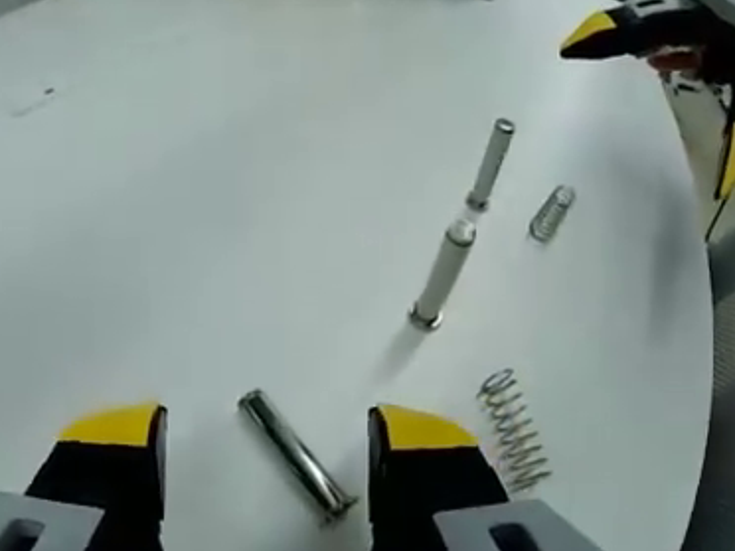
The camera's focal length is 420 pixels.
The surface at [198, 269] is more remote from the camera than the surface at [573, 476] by 0.040 m.
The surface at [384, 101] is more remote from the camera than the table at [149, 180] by 0.094 m.
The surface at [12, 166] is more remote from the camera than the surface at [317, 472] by 0.082 m.
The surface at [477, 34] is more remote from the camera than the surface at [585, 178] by 0.192 m.
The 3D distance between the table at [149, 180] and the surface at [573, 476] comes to 0.282 m.
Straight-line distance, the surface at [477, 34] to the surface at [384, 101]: 0.280 m.
